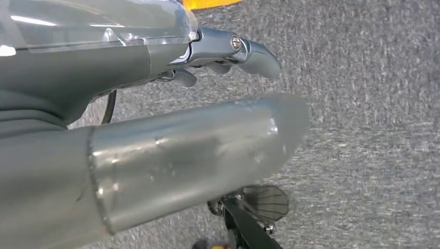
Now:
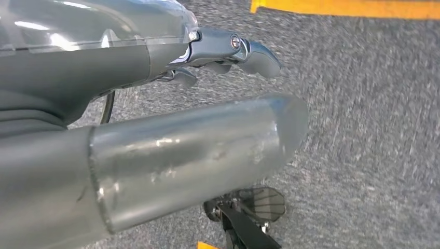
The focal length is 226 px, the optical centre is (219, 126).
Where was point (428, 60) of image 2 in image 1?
out of view
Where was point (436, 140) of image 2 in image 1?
out of view
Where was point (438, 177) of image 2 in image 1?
out of view
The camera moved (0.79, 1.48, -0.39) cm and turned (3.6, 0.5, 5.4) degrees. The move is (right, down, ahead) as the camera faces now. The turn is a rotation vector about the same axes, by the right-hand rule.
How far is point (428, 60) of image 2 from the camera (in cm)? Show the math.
In image 1: out of view, so can't triangulate
Depth by eye ≈ 21.1 cm
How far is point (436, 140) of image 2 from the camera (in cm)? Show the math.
In image 1: out of view, so can't triangulate
Depth by eye ≈ 21.2 cm
